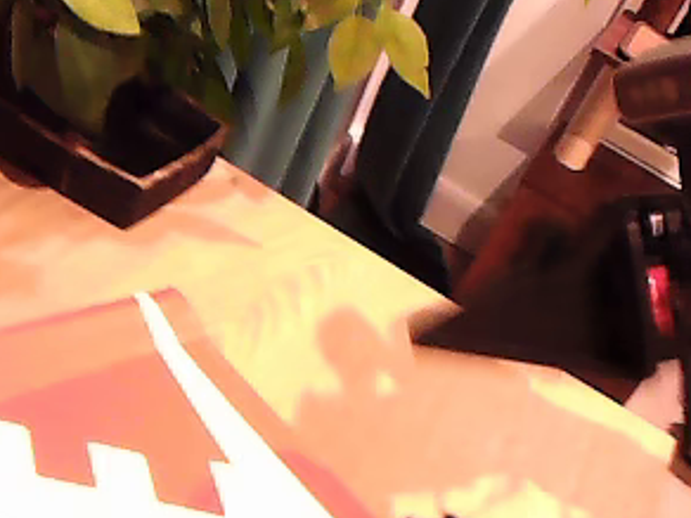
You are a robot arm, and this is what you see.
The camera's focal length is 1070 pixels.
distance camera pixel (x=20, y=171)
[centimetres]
Approx. 71.4 cm.
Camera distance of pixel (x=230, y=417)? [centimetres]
Approx. 44.9 cm.
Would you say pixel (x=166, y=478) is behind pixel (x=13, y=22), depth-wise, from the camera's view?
No.
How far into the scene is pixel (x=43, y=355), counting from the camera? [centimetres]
Approx. 42.9 cm.
